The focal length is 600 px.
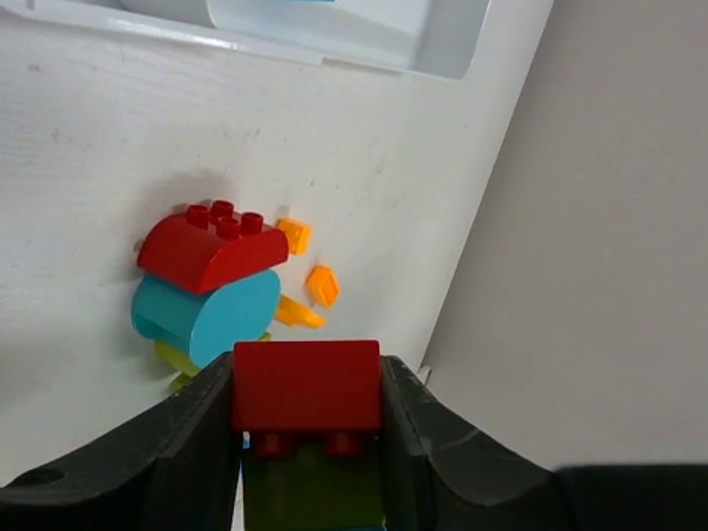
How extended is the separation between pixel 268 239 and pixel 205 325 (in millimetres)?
46

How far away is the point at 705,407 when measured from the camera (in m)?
0.690

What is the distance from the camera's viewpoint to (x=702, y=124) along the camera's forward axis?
673mm

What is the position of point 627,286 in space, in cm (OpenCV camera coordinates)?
(32.6, 2.6, 71.6)

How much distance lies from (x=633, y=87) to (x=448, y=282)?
1.005 ft

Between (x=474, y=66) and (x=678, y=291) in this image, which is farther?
(x=678, y=291)

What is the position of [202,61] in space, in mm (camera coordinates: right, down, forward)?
(-57, -76, 227)

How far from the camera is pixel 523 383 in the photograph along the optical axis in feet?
2.545

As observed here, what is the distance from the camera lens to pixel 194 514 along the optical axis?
9.0 centimetres

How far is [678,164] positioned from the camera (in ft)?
2.249

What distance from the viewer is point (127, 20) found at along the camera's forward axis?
0.138 metres

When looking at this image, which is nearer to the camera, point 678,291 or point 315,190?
point 315,190

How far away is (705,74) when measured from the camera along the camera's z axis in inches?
26.36

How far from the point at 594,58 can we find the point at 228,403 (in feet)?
2.366

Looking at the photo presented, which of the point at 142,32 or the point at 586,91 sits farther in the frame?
the point at 586,91

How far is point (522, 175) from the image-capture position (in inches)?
29.83

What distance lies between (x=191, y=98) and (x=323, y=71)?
97mm

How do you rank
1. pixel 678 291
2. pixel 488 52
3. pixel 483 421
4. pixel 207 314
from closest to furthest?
pixel 207 314, pixel 488 52, pixel 678 291, pixel 483 421

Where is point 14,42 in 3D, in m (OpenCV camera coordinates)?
(-0.091, -0.060, 0.161)

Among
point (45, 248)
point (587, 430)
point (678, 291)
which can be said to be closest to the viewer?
point (45, 248)

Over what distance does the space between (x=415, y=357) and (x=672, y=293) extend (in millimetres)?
308

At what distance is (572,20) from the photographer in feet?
2.368

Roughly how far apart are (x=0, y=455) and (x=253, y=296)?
0.368ft
